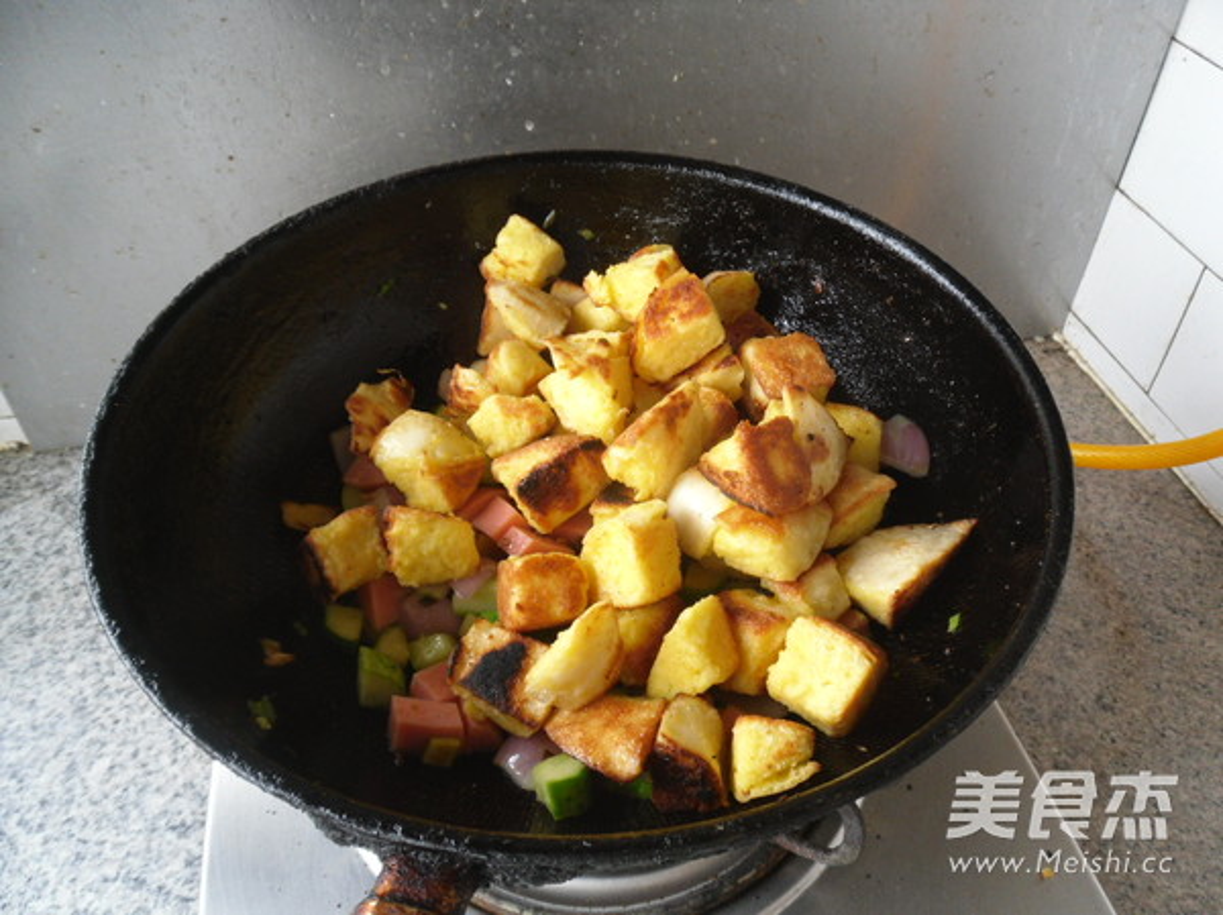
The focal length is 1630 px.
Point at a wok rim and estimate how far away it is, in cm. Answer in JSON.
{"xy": [592, 842], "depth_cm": 44.3}
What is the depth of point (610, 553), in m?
0.536
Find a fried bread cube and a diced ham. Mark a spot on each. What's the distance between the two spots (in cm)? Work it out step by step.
Fried bread cube: at (899, 565), depth ≈ 54.3 cm
Diced ham: at (420, 724), depth ≈ 52.7 cm
Difference across the image ≈ 16.5 cm
Depth difference = 54.3 - 52.7 = 1.6 cm
Total distance = √(difference across the image² + depth difference²) = √(16.5² + 1.6²) = 16.6 cm
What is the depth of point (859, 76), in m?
0.679
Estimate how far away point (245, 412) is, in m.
0.584
